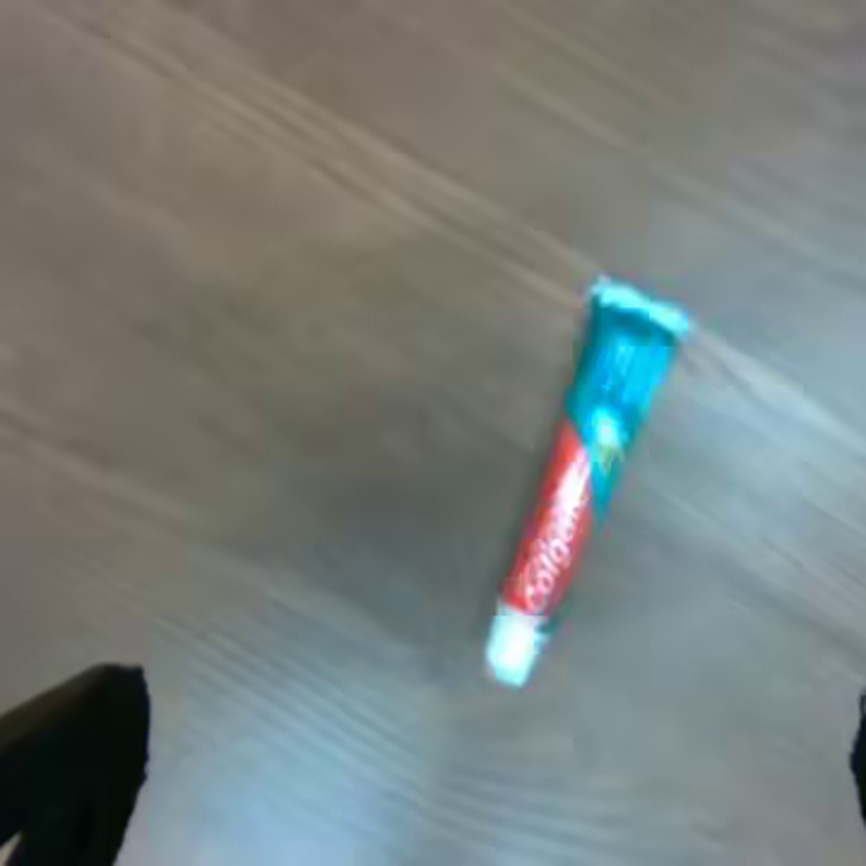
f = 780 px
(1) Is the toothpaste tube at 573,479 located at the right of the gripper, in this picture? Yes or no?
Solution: Yes.
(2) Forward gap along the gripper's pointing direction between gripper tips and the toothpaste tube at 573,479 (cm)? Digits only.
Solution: 17.3
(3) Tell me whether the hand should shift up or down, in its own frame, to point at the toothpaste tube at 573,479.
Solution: down
